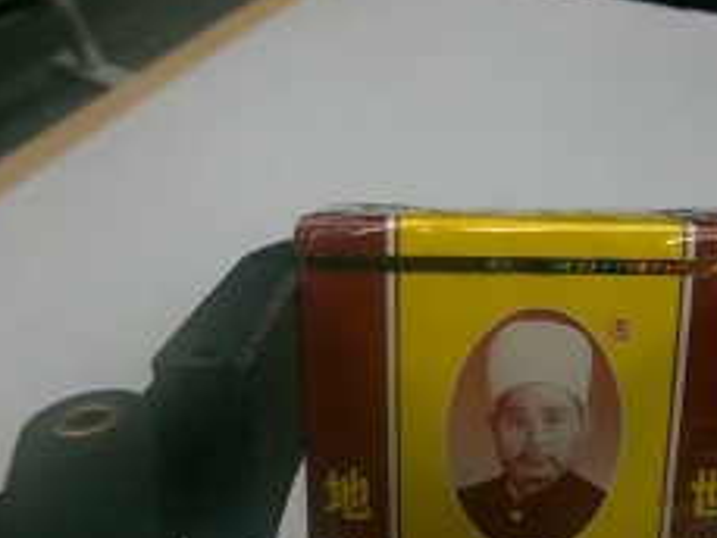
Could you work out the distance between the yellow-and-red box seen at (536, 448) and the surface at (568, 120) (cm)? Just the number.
34
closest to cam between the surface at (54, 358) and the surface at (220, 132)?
surface at (54, 358)
